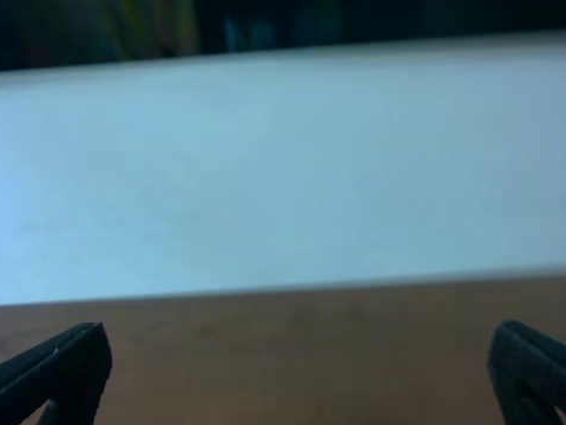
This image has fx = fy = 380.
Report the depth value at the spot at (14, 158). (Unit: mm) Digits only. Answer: 588
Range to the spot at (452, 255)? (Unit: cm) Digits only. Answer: 64.9
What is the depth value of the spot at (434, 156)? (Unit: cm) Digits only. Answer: 58.9
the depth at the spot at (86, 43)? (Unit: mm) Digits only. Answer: 550
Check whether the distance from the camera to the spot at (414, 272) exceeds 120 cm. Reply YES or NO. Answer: NO
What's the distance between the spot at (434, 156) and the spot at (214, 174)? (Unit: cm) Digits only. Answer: 34.3
